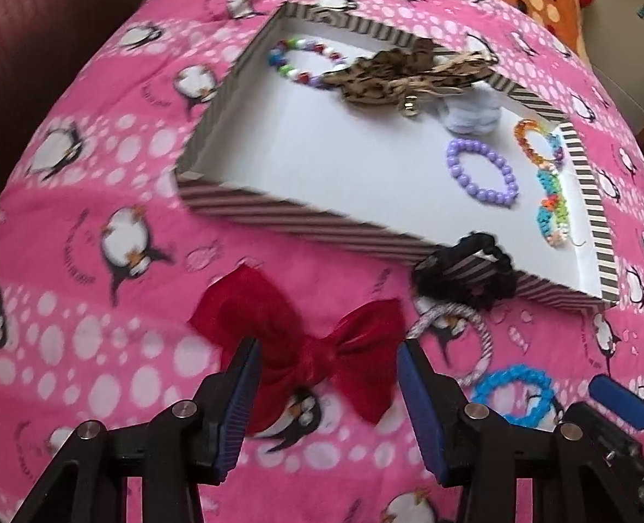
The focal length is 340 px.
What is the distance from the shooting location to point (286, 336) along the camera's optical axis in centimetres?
15.1

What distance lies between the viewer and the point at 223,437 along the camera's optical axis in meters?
0.07

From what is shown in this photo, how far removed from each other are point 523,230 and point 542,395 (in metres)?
0.13

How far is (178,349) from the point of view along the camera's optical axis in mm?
158

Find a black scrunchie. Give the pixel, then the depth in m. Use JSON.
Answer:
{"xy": [463, 273], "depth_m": 0.187}

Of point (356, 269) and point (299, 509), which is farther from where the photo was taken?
point (356, 269)

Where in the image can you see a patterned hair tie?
[463, 341]

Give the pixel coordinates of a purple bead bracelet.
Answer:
[483, 172]

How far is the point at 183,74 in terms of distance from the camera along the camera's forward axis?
0.733 ft

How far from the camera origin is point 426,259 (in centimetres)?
18.4

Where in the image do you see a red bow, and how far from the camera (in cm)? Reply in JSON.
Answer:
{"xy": [299, 353], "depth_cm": 15.2}

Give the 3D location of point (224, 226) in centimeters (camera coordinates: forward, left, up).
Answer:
(18.9, 5.7, 2.1)

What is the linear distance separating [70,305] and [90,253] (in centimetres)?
3.3

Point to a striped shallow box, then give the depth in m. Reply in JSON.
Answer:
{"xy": [245, 205], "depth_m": 0.170}

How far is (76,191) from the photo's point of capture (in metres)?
0.17

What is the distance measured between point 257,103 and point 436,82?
141 mm

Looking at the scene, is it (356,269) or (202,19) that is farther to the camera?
(202,19)

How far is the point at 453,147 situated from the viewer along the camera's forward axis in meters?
0.24

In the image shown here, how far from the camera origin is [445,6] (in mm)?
342

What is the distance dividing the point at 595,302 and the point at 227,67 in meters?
0.34

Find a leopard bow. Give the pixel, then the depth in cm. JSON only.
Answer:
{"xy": [387, 74], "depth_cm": 24.5}

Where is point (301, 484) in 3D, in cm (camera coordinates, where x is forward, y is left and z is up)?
(14.5, 1.1, -11.4)

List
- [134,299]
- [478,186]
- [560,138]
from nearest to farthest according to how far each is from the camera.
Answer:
[134,299] < [478,186] < [560,138]
